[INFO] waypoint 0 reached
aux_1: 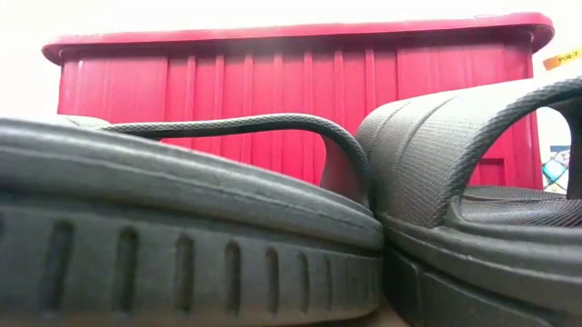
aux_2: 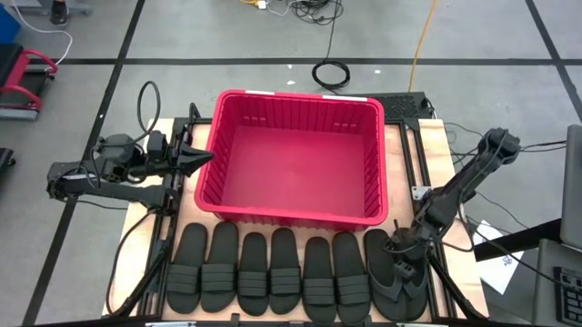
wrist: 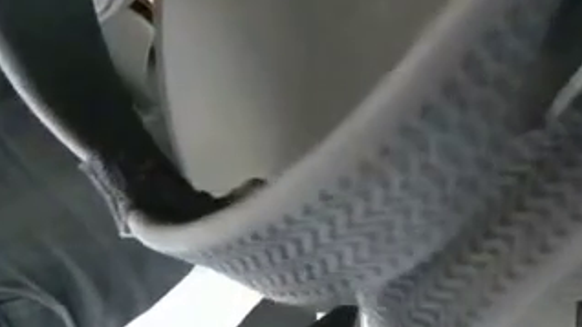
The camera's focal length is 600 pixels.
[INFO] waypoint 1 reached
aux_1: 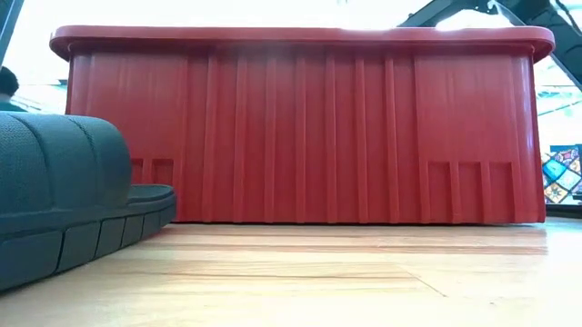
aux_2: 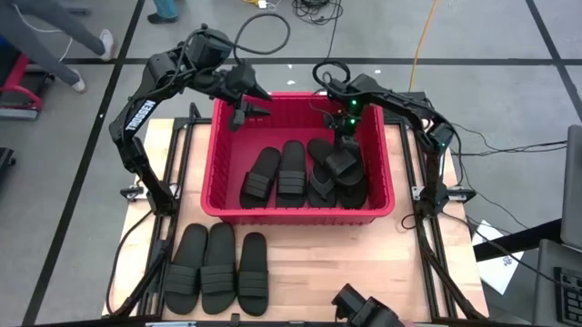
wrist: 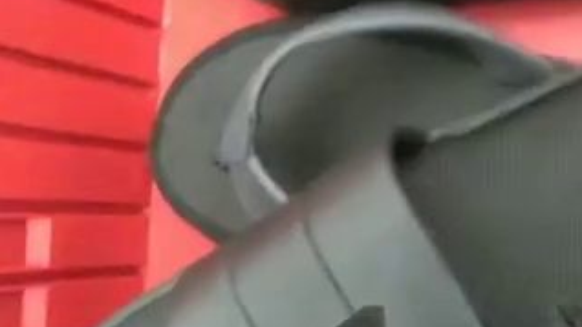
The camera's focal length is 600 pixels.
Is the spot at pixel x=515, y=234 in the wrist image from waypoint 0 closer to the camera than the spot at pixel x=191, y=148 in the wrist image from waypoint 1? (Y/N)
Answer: Y
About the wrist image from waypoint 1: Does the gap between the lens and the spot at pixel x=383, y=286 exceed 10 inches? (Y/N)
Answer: N
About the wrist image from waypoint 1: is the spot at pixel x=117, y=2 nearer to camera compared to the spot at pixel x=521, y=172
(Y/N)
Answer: N
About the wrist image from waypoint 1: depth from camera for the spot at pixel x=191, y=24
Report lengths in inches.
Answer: Approx. 12.6 inches
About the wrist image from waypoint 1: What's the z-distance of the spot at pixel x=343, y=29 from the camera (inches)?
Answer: Approx. 7.5 inches
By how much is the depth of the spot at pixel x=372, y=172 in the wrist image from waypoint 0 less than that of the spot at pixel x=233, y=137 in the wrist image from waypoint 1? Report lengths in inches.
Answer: 5.2 inches
